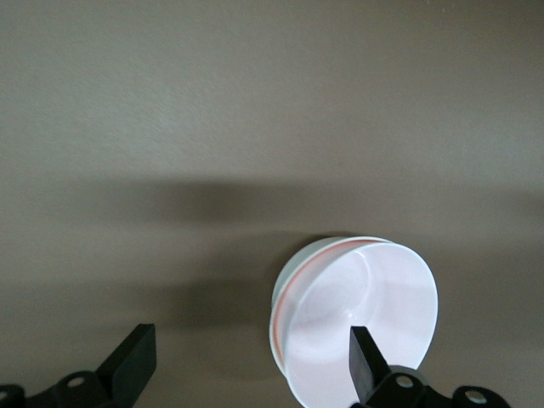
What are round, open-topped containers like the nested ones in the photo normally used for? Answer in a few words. Holding food or drink
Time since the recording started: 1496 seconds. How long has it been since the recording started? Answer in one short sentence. It has been 1496 seconds since the recording started.
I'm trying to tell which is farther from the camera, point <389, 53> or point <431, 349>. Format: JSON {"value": "point <431, 349>"}
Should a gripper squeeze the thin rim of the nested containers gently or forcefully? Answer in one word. Gently
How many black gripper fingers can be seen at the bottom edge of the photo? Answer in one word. Two
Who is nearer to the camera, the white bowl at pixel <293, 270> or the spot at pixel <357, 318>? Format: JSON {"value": "white bowl"}
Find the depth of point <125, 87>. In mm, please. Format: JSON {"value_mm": 202}
